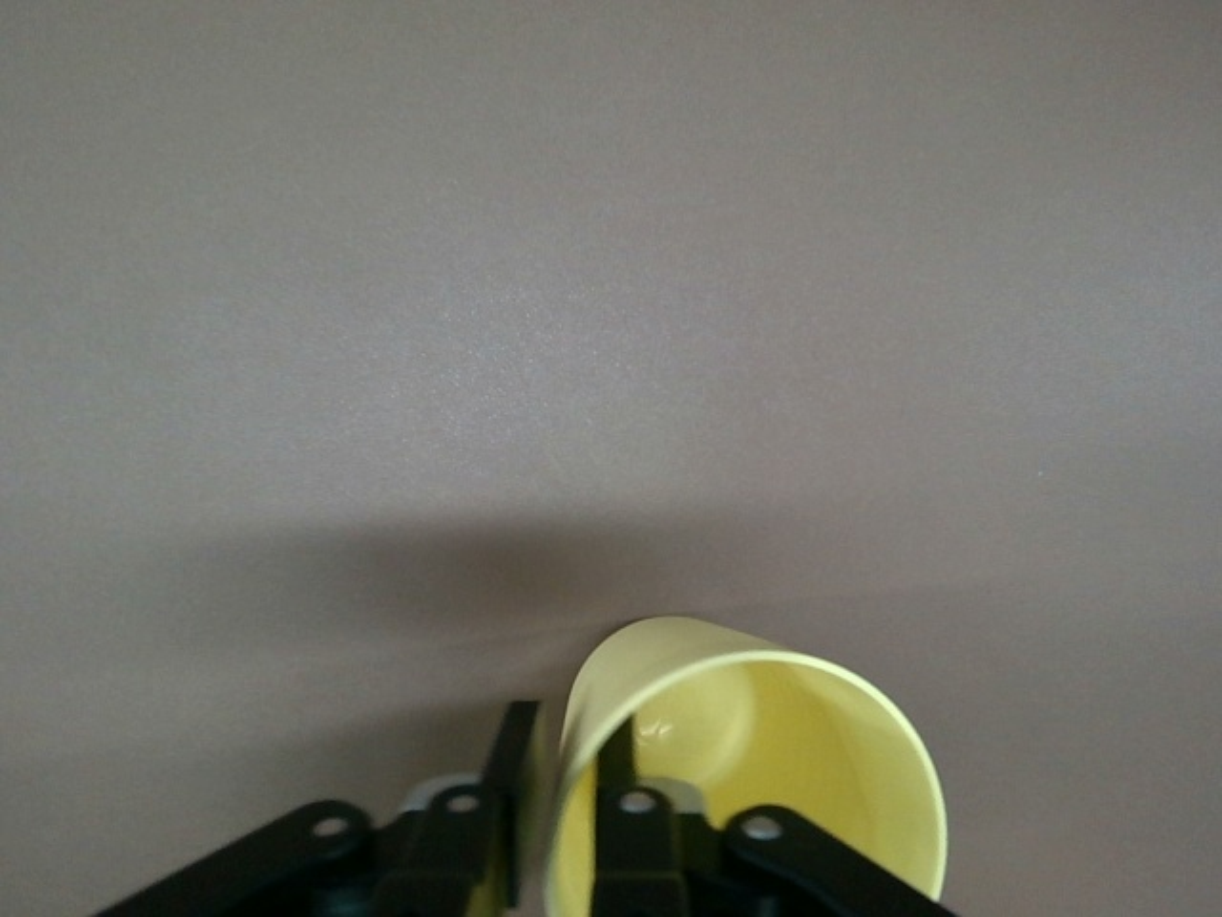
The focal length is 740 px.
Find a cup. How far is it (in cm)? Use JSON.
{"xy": [745, 717], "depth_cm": 22.0}
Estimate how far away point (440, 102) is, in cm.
20.4
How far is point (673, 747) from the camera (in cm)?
22.0
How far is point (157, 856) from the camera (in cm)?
19.6
